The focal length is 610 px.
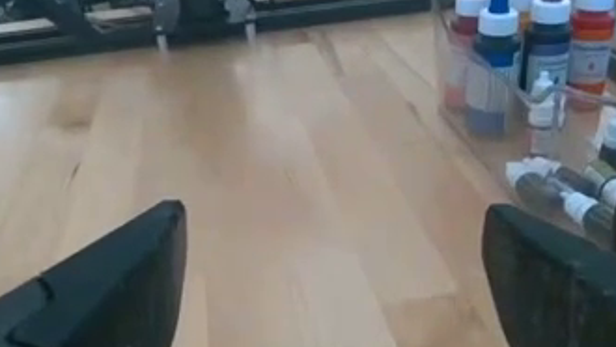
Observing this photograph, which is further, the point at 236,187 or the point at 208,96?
the point at 208,96

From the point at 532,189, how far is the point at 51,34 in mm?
582

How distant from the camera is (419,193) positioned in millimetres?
417

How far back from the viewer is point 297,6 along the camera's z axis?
2.462ft

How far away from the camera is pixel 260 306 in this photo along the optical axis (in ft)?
1.093

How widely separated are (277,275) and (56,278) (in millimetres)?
285

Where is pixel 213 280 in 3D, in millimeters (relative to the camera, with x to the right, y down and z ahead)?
(-55, 62, 352)

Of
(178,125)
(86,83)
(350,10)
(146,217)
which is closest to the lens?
(146,217)

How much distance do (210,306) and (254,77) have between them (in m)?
0.322

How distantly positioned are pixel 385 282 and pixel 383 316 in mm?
26

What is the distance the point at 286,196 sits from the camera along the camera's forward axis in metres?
0.422

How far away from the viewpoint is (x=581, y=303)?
82 millimetres

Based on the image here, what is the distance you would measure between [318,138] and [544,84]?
174mm

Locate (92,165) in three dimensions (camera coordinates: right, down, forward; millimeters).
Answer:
(-173, -7, 475)

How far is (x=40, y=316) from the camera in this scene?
6.3 cm

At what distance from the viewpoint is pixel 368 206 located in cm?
40.8

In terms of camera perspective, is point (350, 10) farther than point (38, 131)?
Yes

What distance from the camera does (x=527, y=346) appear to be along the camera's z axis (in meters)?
0.096

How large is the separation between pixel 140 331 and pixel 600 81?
1.592 ft

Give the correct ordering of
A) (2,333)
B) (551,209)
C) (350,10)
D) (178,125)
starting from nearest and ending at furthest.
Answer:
(2,333) < (551,209) < (178,125) < (350,10)

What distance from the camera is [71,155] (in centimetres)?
48.9

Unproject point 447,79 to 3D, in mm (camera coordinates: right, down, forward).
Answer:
(113, -78, 496)

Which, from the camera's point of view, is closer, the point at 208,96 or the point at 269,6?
the point at 208,96
